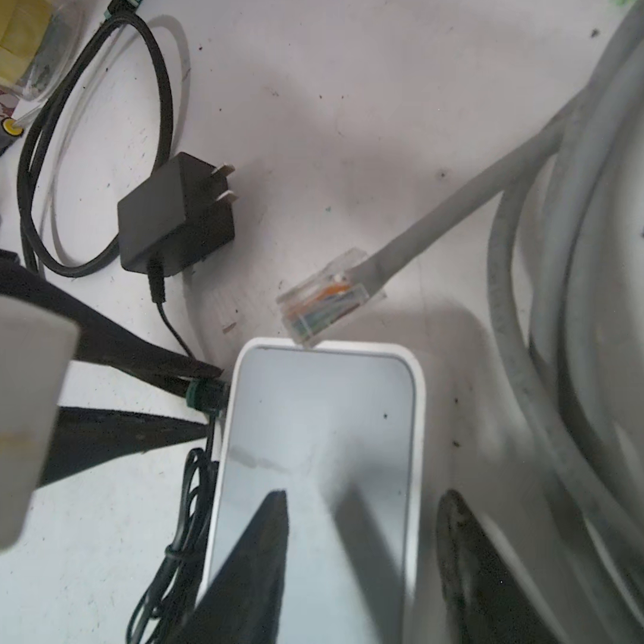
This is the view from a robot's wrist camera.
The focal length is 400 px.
Is the black plug rightward of where the gripper currently is? Format: JSON
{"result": false}
Would a 4.3 cm advance of the TCP along its approach vector fall short of the black plug? Format: JSON
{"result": true}
In this wrist-cam shot, should you move up or down to point straight at the black plug? Format: JSON
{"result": "up"}
